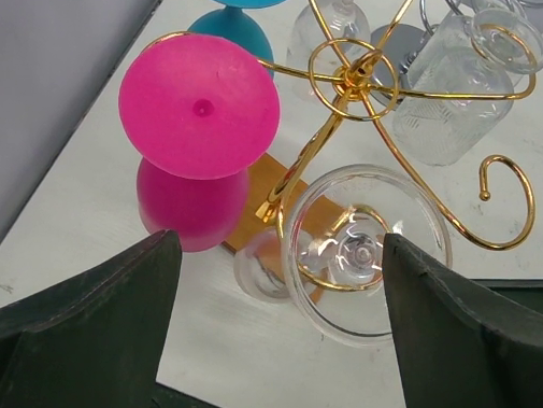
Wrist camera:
[request] Report the depth value at the point at (211, 407). A rough figure will do. Answer in a sentence.
[reply] From the lens, the point at (211, 407) is about 50 cm away.
[request] What's the depth to the point at (472, 387)? A rough figure will do. Tell me briefly.
[reply] The scene depth at the point at (472, 387) is 7 cm.
[request] What distance separates the point at (276, 387) from the camera? A rough figure will do. Answer in a sentence.
[reply] The distance between the camera and the point at (276, 387) comes out to 52 cm.
[request] camera to the point at (285, 37) distance pls
A rough figure will do. Answer in a sentence.
[reply] The range from the camera to the point at (285, 37) is 66 cm.
[request] Which is nearer to the camera, would you say: the point at (467, 187) or the point at (209, 312)? Answer in a sentence.
[reply] Between the point at (209, 312) and the point at (467, 187), the nearer to the camera turns out to be the point at (209, 312).
